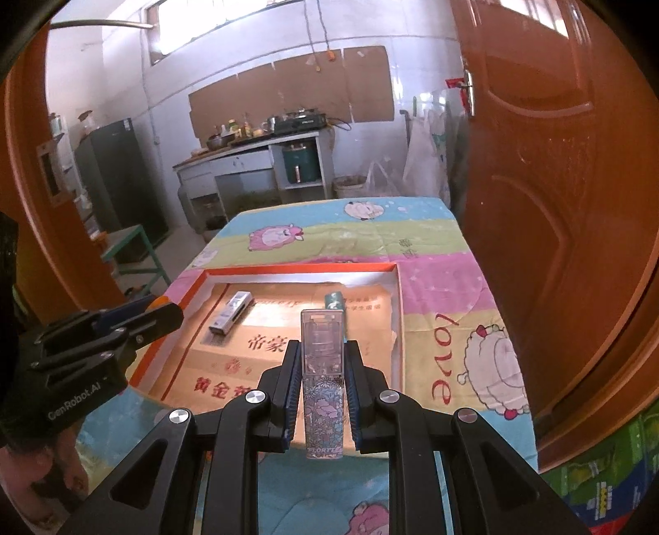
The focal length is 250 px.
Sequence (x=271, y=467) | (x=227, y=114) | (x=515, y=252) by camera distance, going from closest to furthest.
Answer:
(x=271, y=467)
(x=515, y=252)
(x=227, y=114)

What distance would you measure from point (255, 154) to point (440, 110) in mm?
1433

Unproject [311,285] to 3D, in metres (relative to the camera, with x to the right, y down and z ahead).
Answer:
(-0.019, 0.005, 0.356)

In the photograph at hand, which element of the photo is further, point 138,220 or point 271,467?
point 138,220

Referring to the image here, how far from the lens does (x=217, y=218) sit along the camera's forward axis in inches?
79.08

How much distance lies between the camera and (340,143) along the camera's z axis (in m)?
1.782

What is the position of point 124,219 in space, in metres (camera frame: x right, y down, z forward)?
(-1.976, -0.620, 1.870)

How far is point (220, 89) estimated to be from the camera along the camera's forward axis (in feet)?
5.314

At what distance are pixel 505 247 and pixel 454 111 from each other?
58.05 inches

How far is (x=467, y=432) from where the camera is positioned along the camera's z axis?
0.057 m

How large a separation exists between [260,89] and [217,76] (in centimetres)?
47.1

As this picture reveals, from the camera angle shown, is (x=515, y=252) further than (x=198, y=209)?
No

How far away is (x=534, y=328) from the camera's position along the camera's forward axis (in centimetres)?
46.5

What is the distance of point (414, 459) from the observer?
0.165ft

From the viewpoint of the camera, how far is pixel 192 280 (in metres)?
0.423

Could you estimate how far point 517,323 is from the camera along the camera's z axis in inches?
21.80

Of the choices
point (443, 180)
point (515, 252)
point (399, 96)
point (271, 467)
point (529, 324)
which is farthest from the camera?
point (399, 96)

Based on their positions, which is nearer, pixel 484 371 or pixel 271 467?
pixel 271 467

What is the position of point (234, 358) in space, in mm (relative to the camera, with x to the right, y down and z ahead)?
(-104, 89, 272)

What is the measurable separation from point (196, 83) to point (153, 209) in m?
1.427

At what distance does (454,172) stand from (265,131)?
4.864ft

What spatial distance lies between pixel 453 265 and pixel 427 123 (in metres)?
1.126

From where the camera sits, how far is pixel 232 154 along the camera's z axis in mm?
1533
